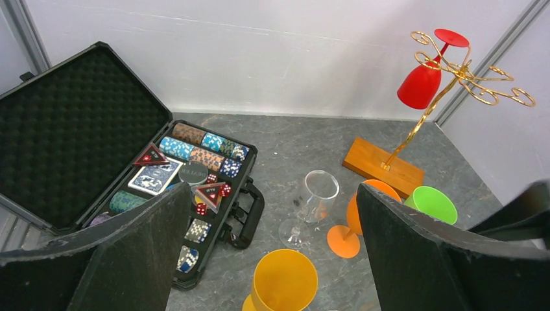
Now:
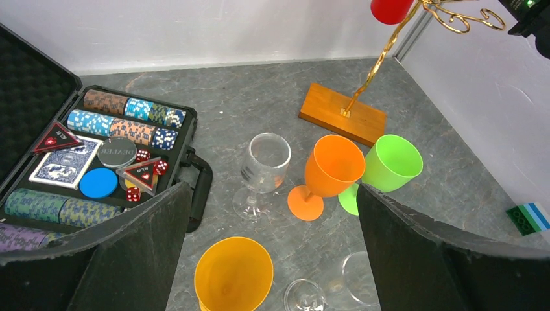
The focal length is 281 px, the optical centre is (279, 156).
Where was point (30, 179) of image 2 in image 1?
[129, 184]
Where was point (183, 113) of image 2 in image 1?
[247, 149]
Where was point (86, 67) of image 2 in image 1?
[175, 106]
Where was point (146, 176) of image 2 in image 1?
[212, 196]
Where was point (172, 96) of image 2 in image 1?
[237, 135]
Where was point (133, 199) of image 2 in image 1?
[201, 213]
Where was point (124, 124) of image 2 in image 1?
[201, 151]
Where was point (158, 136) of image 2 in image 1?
[226, 165]
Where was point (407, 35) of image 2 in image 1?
[447, 104]
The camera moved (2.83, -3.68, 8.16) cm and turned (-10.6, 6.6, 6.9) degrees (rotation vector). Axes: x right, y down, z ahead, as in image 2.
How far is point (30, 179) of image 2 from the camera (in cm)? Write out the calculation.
Match in image 1: (129, 184)
Lens distortion: small
Corrected for the turn = (129, 184) rotated by (10.6, -6.6, -6.9) degrees = (88, 153)
Parallax in x = 88 − 30 = 58 px
Pixels from centre = 88 − 279 = -191 px
Depth = (focal length × move right − pixels from centre × move ahead) / parallax = (281 × 2.83 − (-191) × 8.16) / 58 = (795.23 − (-1558.56)) / 58 = 2353.79 / 58 = 40.6 cm
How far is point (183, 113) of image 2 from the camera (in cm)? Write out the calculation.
Match in image 1: (247, 149)
Lens distortion: small
Corrected for the turn = (247, 149) rotated by (10.6, -6.6, -6.9) degrees = (209, 102)
Parallax in x = 209 − 183 = 26 px
Pixels from centre = 209 − 279 = -70 px
Depth = (focal length × move right − pixels from centre × move ahead) / parallax = (281 × 2.83 − (-70) × 8.16) / 26 = (795.23 − (-571.2)) / 26 = 1366.43 / 26 = 52.6 cm
